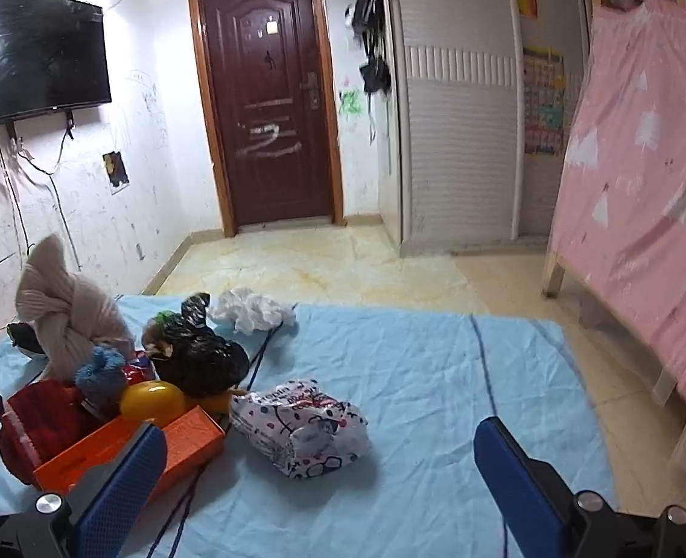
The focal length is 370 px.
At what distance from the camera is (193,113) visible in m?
2.27

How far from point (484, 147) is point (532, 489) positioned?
7.184 feet

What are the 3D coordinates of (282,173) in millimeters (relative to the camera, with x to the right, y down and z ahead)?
(-429, -768, 2587)

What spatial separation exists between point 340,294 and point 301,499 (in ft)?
5.60

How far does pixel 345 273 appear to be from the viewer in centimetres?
206.2

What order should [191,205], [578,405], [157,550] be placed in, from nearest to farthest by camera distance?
[157,550], [578,405], [191,205]

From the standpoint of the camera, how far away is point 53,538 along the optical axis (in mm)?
41

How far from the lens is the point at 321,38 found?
2113mm

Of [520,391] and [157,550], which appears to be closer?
[157,550]

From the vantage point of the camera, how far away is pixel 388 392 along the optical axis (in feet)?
0.76

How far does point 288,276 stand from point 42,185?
1.37 m

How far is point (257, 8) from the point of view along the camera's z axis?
201.2cm

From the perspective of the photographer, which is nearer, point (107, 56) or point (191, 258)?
point (107, 56)

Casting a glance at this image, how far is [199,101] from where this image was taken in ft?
7.36

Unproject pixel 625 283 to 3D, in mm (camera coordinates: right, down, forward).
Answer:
(1101, -21, 1131)

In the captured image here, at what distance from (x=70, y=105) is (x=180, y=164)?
134.1cm

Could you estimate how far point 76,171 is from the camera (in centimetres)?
126.2

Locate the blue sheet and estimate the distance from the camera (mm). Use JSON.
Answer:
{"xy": [406, 544], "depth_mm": 138}
